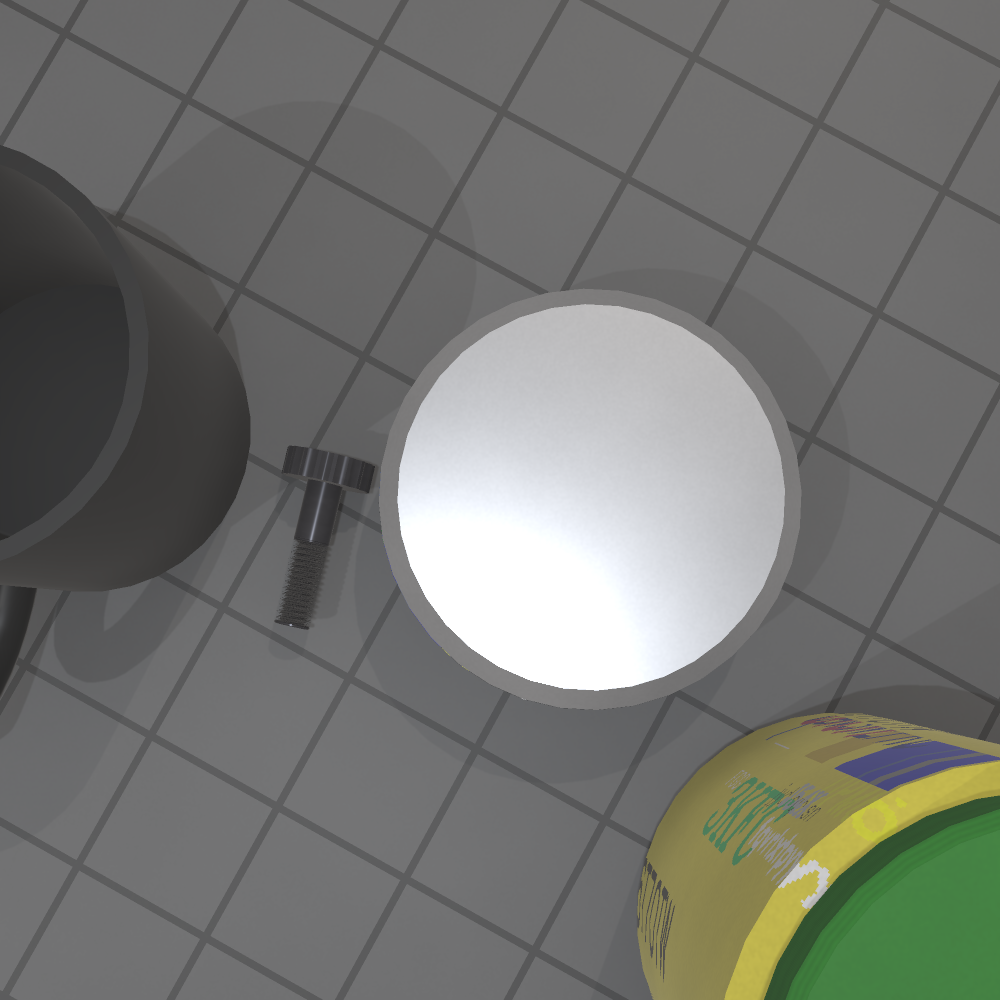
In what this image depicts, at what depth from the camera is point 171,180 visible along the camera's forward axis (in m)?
0.36

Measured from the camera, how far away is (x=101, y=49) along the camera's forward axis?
14.27 inches

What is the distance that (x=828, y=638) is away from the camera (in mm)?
352

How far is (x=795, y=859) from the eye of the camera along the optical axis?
8.72 inches

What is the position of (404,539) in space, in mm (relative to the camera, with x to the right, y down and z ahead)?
(-19, 8, 318)

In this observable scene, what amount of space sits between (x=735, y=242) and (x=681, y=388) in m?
0.05

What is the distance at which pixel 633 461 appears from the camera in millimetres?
320

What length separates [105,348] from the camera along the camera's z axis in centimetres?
35.3

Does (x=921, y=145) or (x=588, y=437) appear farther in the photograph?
(x=921, y=145)

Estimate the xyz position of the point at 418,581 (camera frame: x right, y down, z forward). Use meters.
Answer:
(-0.016, 0.016, 0.318)

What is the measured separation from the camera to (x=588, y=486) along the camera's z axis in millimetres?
319

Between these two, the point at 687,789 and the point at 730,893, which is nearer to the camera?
the point at 730,893

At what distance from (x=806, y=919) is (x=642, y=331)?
14.3cm

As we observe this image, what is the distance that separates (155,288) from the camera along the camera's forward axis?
10.70 inches

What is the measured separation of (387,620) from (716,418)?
86 mm

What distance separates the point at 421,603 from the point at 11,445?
10.2 cm
